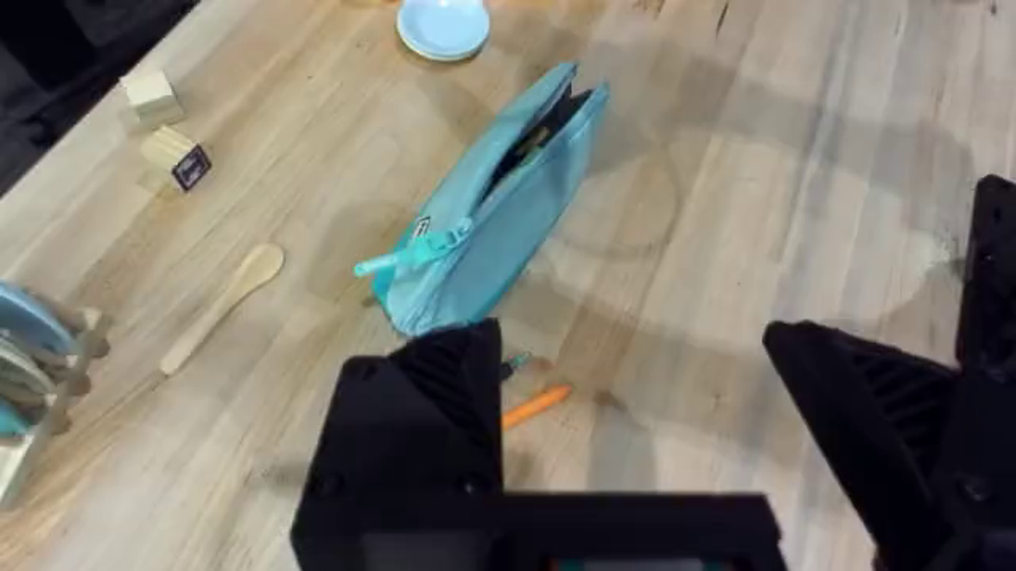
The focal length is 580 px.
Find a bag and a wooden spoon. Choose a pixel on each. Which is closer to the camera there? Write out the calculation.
Bag: pixel (470, 240), depth ≈ 34.7 cm
Wooden spoon: pixel (259, 268), depth ≈ 41.3 cm
Depths: 34.7 < 41.3
Answer: bag
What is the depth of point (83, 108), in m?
1.395
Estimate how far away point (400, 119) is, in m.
0.480
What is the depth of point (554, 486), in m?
0.387
